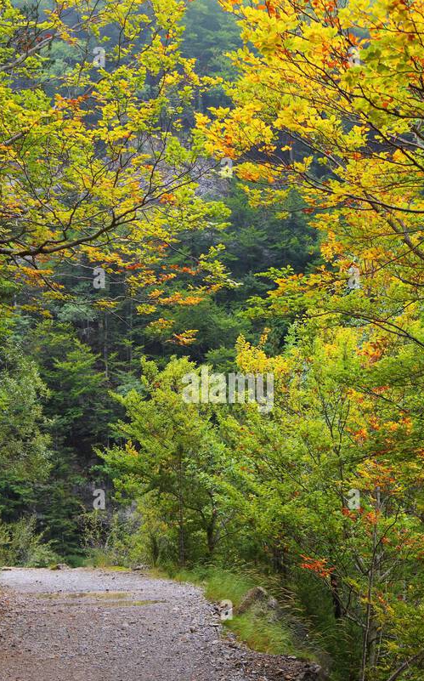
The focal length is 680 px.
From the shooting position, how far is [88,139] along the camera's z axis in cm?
631

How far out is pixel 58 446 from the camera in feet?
100

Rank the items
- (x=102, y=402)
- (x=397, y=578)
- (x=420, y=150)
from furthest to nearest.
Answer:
(x=102, y=402) → (x=397, y=578) → (x=420, y=150)

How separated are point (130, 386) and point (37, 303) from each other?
19.0 meters

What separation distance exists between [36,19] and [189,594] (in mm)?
8654

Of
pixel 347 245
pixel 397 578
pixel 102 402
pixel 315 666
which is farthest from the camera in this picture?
pixel 102 402

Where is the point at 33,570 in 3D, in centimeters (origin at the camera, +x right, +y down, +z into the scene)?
(-456, 587, 1685)

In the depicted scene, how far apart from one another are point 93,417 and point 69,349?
12.1 feet

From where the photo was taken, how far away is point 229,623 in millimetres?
8671

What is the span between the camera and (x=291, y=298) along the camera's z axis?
4876 mm

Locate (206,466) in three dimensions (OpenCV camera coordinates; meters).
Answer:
(-0.13, 2.75, 14.65)

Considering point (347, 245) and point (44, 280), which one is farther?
point (44, 280)

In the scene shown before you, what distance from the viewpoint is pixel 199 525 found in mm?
15020

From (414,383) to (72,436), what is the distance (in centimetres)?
2823

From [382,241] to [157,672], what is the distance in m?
5.11

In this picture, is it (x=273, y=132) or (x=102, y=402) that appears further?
(x=102, y=402)

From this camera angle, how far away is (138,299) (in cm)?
896

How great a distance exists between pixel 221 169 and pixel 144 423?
1157cm

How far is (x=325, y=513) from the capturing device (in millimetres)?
7817

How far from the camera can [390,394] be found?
5729 millimetres

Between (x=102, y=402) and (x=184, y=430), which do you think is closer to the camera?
(x=184, y=430)

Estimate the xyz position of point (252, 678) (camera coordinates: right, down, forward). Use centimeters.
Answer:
(42, 352, 671)

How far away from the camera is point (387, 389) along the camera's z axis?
5692 mm
